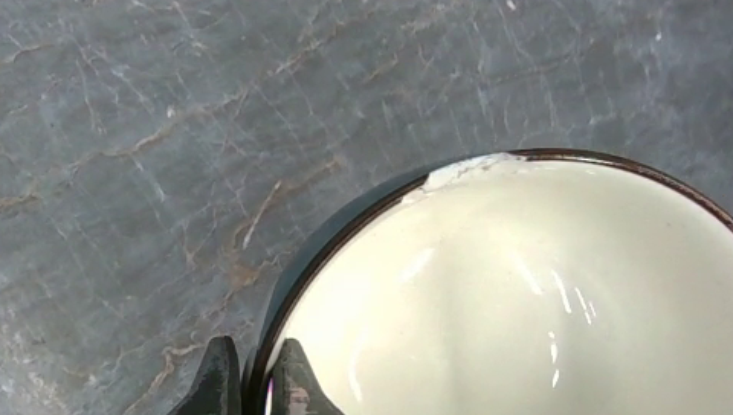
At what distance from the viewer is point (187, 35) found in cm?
28.7

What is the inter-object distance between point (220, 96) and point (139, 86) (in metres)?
0.035

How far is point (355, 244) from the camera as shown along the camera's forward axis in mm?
121

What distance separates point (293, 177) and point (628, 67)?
0.177m

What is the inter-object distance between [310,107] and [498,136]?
9.1 cm

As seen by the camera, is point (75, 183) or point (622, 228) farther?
point (75, 183)

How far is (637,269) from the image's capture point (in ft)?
0.494

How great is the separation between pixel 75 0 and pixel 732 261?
25.7cm

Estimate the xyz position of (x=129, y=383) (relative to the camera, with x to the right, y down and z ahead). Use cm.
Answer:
(-10.2, 7.6, 26.8)

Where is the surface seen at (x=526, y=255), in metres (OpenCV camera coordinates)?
(0.036, 0.011, 0.158)

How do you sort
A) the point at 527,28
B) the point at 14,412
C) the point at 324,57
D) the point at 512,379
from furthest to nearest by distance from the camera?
1. the point at 527,28
2. the point at 324,57
3. the point at 14,412
4. the point at 512,379

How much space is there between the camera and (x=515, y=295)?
161mm

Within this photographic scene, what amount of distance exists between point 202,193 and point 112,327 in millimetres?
70

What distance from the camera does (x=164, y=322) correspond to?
0.900 feet

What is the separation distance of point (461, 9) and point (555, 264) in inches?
7.85

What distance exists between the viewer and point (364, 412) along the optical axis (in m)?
0.159

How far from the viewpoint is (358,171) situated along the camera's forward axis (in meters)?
0.306

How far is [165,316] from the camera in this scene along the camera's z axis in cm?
27.5

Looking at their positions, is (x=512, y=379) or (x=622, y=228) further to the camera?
(x=512, y=379)

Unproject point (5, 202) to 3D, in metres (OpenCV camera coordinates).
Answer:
(-0.151, -0.003, 0.258)

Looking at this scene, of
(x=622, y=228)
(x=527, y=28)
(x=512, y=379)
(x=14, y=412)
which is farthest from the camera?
(x=527, y=28)

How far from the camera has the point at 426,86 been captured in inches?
12.58

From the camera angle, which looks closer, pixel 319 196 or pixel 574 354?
pixel 574 354
